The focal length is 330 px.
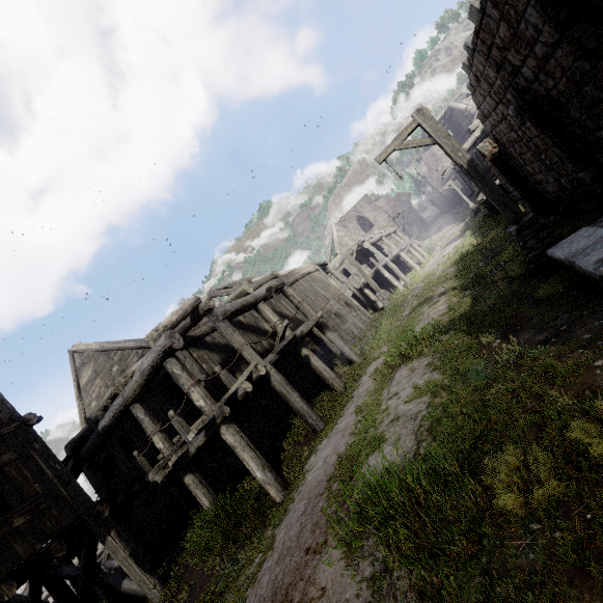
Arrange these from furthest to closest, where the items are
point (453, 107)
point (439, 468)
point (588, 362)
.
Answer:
point (453, 107) > point (588, 362) > point (439, 468)

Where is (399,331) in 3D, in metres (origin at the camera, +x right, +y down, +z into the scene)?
(3.54, 1.11, 12.20)

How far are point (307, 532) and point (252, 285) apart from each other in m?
10.8

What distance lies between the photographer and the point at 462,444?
4397mm

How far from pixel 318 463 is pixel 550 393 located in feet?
15.2

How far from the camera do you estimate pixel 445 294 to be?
40.3ft

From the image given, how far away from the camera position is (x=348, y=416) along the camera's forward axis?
8354mm

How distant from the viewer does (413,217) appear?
6894 cm

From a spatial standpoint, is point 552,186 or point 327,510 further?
point 552,186

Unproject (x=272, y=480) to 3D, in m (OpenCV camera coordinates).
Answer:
(-0.68, 4.18, 7.64)

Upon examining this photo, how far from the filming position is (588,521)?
2.75 metres

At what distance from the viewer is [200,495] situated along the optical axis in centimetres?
882

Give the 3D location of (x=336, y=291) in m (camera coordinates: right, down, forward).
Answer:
(2.42, -0.69, 23.13)

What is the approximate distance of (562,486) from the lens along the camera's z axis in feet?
10.4

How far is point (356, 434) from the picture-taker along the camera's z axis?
23.3ft

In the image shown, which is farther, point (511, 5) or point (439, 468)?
point (511, 5)

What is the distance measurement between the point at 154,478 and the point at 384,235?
2973cm

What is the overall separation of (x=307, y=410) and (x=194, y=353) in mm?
4675

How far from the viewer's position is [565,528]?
113 inches

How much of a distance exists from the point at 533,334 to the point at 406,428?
274 cm

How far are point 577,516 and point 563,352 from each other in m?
2.68

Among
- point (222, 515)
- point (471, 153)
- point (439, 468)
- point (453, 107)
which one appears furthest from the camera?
point (471, 153)

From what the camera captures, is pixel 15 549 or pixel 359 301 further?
pixel 359 301
